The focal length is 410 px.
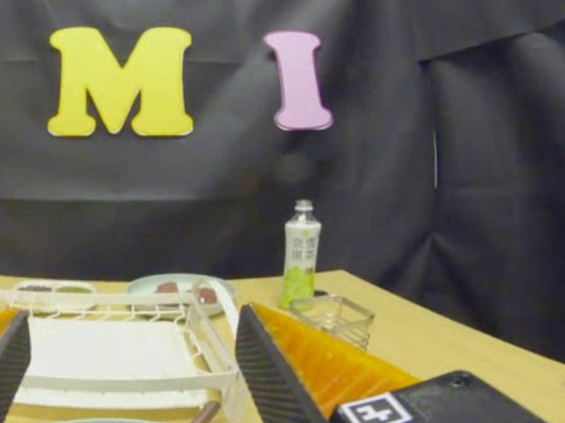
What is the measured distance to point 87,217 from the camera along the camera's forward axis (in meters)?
0.862

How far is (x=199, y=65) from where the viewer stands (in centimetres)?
92.3

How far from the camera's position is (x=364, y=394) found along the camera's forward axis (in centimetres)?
9.7

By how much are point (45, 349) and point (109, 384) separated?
0.201 m

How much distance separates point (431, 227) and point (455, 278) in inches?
7.43

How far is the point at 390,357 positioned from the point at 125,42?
0.924m

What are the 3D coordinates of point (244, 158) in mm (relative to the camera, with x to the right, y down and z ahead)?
(-91, -144, 979)

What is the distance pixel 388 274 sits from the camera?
1.134 m

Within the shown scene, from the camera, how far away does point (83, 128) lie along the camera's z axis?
2.753 feet

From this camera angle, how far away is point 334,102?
1.050m

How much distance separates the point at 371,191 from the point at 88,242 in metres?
0.734

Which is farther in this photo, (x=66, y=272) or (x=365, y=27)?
(x=365, y=27)

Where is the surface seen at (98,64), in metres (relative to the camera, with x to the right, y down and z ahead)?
(-0.417, -0.397, 0.834)

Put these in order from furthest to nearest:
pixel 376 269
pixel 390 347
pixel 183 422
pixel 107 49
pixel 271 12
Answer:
pixel 376 269, pixel 271 12, pixel 107 49, pixel 390 347, pixel 183 422

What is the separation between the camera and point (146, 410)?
0.345 meters

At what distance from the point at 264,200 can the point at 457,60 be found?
0.695 metres

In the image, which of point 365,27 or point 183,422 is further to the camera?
point 365,27

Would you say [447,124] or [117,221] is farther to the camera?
[447,124]

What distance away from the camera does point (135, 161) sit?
894mm

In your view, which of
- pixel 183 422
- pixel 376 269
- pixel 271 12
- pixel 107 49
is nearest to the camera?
pixel 183 422

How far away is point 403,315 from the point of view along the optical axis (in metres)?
0.669

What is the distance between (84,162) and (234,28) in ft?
1.768

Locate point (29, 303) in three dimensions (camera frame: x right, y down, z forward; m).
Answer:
(-0.354, 0.172, 0.511)
